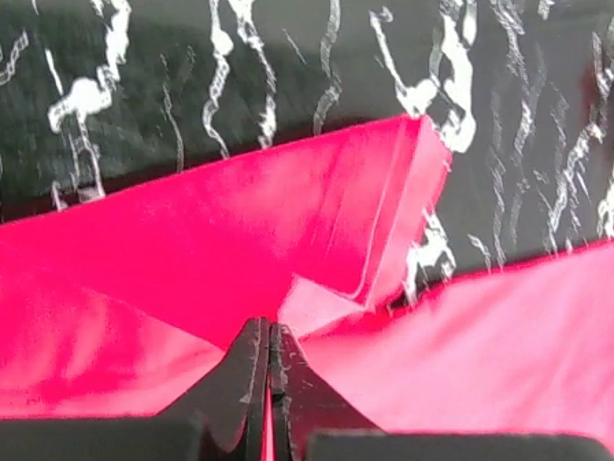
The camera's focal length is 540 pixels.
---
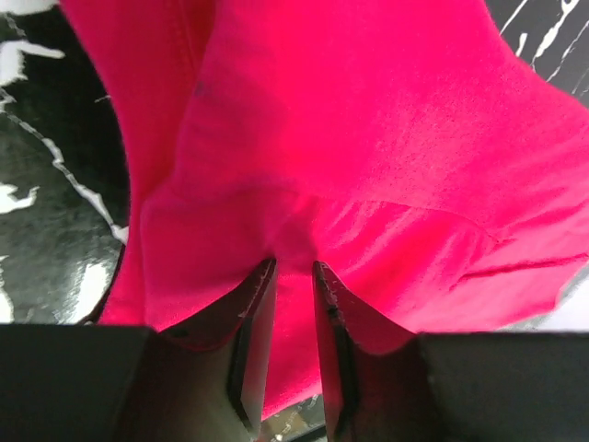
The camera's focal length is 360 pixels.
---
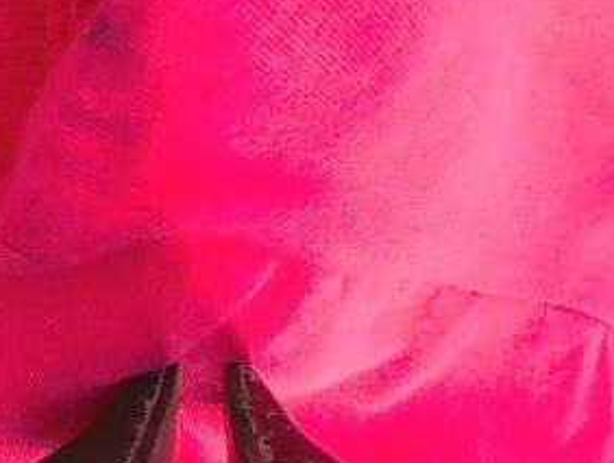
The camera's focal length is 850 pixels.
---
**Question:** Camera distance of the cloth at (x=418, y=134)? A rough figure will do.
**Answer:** Somewhere near 5 in.

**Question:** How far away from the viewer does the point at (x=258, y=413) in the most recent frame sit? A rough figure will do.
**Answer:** Its depth is about 4 in.

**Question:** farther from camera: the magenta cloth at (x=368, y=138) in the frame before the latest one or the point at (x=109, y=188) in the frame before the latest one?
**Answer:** the magenta cloth at (x=368, y=138) in the frame before the latest one

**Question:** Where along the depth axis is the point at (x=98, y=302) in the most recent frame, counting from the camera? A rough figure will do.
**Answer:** Somewhere near 4 in.

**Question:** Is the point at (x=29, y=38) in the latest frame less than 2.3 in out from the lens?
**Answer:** No

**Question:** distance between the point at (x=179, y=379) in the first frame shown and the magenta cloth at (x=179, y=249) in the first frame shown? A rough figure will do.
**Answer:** 2 in

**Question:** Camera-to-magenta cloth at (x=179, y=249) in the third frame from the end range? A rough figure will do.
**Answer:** Roughly 8 in from the viewpoint.

